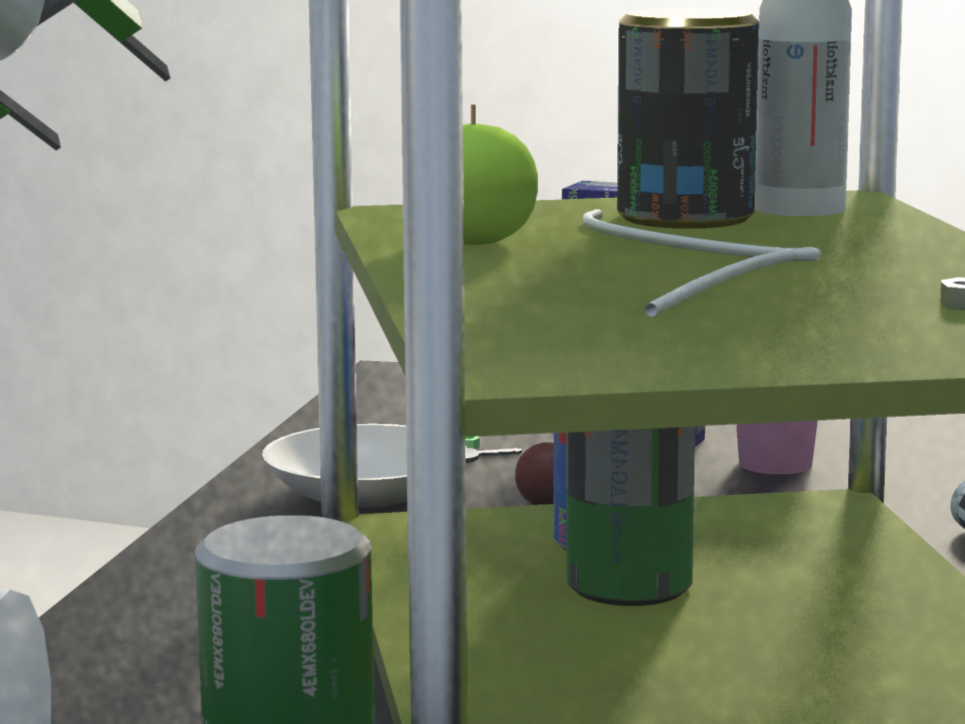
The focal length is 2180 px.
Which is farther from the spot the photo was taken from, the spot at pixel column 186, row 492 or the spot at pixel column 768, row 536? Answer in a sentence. It would be the spot at pixel column 186, row 492.
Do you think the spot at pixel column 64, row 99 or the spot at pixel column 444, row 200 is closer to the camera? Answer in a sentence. The spot at pixel column 444, row 200 is the nearer one.
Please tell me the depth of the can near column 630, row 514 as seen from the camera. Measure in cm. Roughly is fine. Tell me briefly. About 110 centimeters.
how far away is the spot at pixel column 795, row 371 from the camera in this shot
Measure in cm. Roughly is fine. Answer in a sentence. It's about 84 centimeters away.
